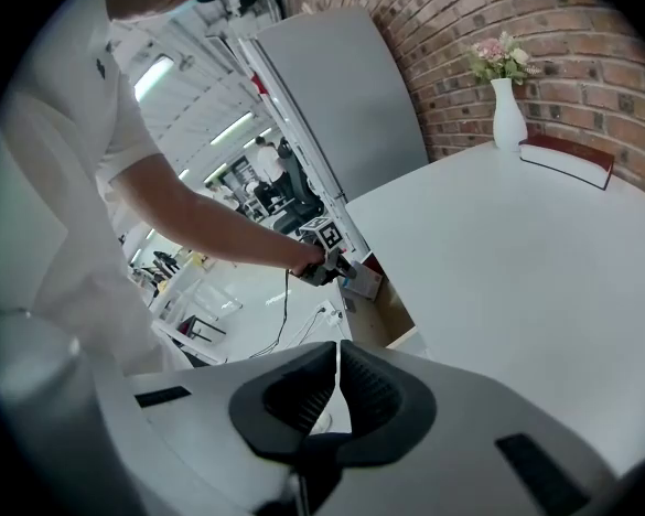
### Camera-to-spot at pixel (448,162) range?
358 mm

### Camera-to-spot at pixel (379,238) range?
282 mm

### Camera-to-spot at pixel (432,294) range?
164 mm

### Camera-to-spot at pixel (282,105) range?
551 mm

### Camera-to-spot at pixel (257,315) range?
1813 mm

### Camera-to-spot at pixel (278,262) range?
334 mm

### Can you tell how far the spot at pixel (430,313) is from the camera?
152 mm

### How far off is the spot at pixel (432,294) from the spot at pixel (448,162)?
433 mm

